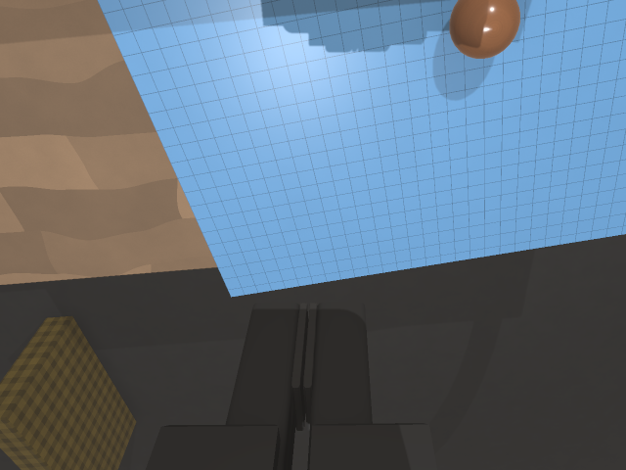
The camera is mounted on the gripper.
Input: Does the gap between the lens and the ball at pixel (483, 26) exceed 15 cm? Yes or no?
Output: Yes
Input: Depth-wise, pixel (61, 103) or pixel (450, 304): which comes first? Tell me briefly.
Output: Comparing how far pixel (61, 103) and pixel (450, 304) are from the camera, the nearer is pixel (61, 103).
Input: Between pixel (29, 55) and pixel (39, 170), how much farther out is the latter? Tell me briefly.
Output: The range offset of pixel (39, 170) beyond pixel (29, 55) is 4.8 cm.
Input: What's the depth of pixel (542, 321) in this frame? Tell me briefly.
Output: The estimated depth of pixel (542, 321) from the camera is 144.2 cm.
